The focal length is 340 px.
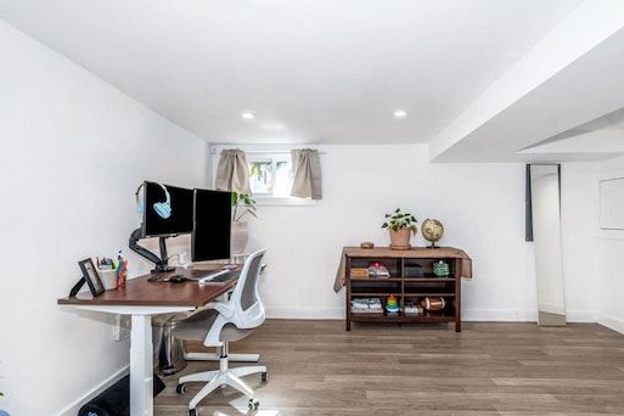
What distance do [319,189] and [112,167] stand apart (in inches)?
87.6

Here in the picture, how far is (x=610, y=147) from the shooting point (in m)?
3.37

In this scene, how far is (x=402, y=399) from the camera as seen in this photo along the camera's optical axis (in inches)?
90.1

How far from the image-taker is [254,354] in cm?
308

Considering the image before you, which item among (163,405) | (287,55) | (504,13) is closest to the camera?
(504,13)

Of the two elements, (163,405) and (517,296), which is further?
(517,296)

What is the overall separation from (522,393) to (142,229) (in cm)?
284

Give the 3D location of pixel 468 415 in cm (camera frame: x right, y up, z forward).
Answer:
(101, -133, 208)

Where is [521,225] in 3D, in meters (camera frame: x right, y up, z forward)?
(2.54, -0.22, 3.97)

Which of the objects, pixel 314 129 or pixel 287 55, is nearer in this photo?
pixel 287 55

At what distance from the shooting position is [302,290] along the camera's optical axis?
4.24 m

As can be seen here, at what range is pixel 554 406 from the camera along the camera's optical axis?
2133 mm

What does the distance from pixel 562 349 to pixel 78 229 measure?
13.5 feet

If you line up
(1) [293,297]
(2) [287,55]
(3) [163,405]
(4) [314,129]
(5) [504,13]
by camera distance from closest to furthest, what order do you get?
(5) [504,13]
(2) [287,55]
(3) [163,405]
(4) [314,129]
(1) [293,297]

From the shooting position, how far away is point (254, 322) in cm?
227

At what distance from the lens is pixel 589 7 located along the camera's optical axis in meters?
1.38

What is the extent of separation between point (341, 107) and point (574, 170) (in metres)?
3.09

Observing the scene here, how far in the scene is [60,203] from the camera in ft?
6.77

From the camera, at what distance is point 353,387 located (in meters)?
2.47

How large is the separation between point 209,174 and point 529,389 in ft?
12.7

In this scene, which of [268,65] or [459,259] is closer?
[268,65]

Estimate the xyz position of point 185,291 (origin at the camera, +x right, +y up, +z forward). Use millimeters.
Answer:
(-732, -490, 2033)

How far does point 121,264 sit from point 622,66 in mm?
2904
